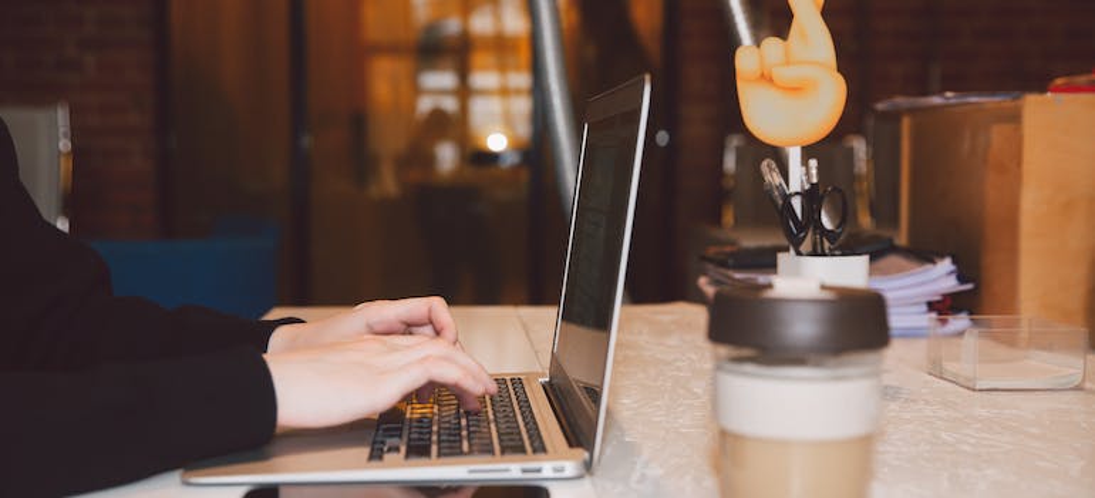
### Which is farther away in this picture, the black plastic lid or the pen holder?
The pen holder.

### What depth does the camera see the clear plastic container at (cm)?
130 centimeters.

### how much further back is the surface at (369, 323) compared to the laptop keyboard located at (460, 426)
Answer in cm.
16 centimeters.

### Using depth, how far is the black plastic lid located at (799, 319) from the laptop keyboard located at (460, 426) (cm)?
28 centimeters.

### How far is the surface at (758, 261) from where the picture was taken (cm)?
159 centimeters.

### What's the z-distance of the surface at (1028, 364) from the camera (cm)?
129 centimeters.

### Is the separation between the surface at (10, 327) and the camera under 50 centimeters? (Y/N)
N.

